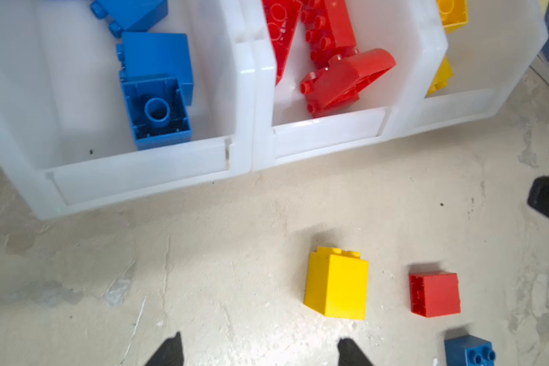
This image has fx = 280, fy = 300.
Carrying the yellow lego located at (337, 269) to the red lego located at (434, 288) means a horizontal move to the right in the frame.
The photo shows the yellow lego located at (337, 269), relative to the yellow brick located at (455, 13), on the left.
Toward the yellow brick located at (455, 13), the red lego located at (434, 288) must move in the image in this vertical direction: up.
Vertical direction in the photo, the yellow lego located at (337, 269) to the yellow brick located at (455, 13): up.
